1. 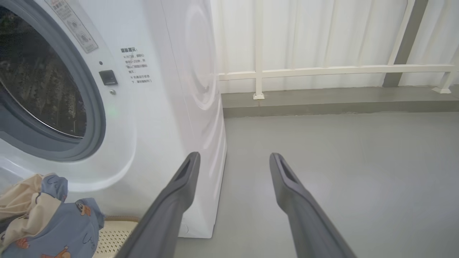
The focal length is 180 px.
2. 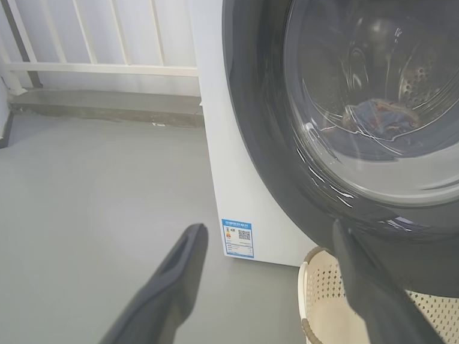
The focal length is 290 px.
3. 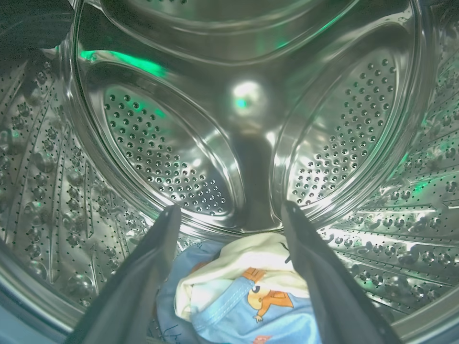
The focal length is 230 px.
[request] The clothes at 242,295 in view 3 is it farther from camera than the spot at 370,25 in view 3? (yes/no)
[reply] No.
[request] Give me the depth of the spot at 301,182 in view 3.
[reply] 38.6 cm.
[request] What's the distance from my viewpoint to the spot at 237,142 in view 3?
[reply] 38.4 cm.
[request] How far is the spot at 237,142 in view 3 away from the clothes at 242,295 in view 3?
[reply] 25.6 cm.
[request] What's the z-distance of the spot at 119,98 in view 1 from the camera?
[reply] 28.9 cm.
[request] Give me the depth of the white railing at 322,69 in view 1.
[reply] 108.4 cm.
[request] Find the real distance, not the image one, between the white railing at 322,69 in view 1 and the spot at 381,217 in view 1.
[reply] 90.2 cm.
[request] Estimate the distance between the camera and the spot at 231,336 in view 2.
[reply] 54.6 cm.
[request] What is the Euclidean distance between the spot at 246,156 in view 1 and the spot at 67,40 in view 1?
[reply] 69.4 cm.
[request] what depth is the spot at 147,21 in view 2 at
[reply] 131.6 cm.
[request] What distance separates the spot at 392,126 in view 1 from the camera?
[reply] 90.6 cm.
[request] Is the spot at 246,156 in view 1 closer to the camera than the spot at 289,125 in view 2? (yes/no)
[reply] No.
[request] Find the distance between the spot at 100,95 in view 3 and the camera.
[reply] 35.8 cm.
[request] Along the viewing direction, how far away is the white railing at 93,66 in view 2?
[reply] 150.8 cm.
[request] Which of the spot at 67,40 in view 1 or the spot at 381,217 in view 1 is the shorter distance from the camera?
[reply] The spot at 67,40 in view 1.
